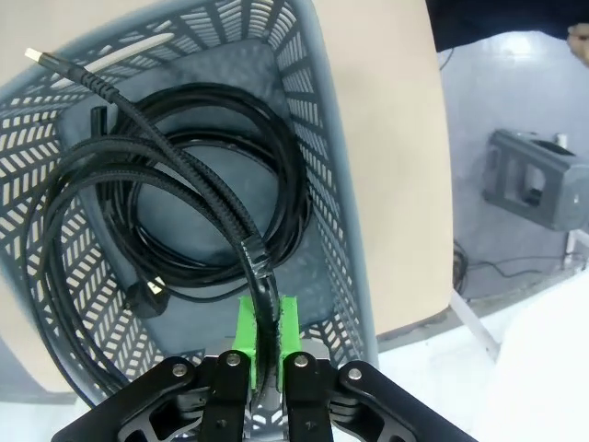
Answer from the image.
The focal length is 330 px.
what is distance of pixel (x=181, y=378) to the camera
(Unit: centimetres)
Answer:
around 9.2cm
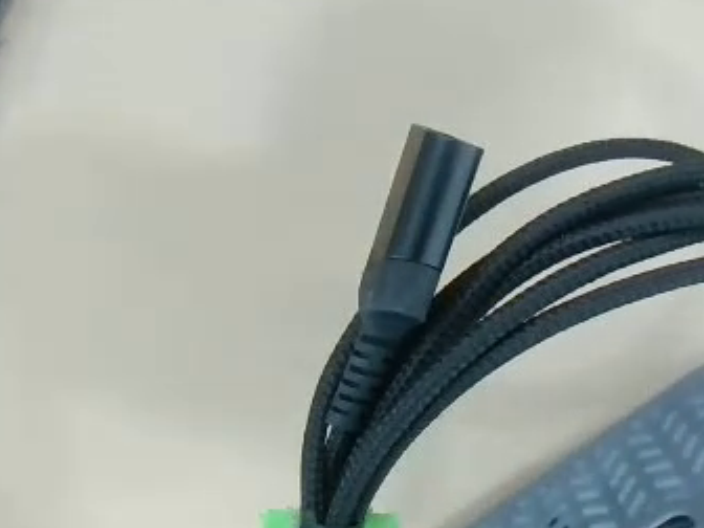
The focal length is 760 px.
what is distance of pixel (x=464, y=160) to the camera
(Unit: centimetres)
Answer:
around 12.0cm
